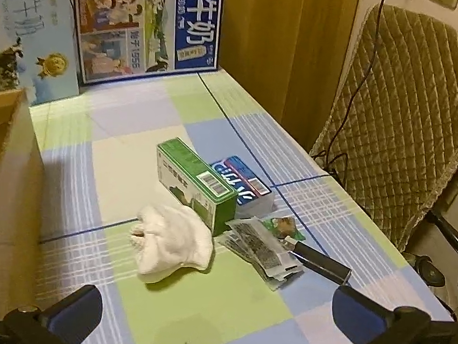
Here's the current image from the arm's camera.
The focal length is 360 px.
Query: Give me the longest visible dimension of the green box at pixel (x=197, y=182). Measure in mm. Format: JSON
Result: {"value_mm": 122}
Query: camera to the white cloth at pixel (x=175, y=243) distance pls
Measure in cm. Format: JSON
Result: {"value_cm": 32.8}
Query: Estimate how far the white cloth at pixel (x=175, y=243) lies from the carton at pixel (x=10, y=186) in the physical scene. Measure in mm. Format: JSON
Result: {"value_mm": 163}
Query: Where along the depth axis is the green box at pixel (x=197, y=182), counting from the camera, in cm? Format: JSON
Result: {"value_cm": 37.0}
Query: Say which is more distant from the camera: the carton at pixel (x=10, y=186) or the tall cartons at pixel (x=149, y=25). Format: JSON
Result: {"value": "tall cartons"}
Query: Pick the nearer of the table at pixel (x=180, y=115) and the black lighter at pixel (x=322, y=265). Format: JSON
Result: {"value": "black lighter"}
